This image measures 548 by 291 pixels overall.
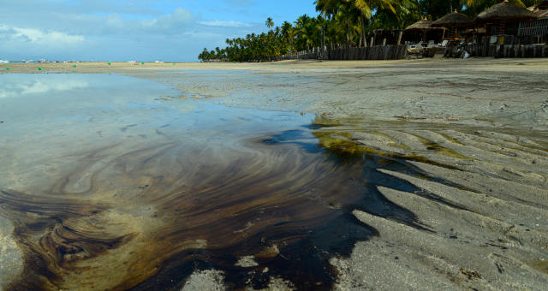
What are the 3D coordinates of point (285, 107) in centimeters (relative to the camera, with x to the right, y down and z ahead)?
(18, -60, 504)

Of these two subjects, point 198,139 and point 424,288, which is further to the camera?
point 198,139

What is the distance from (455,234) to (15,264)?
171 centimetres

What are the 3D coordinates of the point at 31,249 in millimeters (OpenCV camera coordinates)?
(-1006, 431, 1318)

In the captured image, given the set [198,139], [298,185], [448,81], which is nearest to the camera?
[298,185]

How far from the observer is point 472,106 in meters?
4.11

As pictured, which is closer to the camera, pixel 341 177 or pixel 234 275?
pixel 234 275

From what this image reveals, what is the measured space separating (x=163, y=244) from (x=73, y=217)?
613 millimetres

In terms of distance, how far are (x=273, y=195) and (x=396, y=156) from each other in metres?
1.09

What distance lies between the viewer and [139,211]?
5.41 ft

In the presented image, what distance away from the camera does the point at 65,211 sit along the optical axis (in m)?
1.67

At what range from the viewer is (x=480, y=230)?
1290 millimetres

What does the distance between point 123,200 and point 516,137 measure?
119 inches

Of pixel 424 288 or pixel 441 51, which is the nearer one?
pixel 424 288

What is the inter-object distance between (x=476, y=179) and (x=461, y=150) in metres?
0.63

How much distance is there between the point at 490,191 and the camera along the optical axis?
1664 millimetres

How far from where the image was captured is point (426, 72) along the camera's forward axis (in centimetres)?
975

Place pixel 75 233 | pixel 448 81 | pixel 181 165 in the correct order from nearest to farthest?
pixel 75 233 < pixel 181 165 < pixel 448 81

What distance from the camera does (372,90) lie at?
20.4ft

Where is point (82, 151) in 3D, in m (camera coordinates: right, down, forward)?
(-1.66, 0.05, 2.77)

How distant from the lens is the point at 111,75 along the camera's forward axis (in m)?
16.1

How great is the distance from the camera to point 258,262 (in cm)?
117

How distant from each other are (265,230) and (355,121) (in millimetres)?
2642
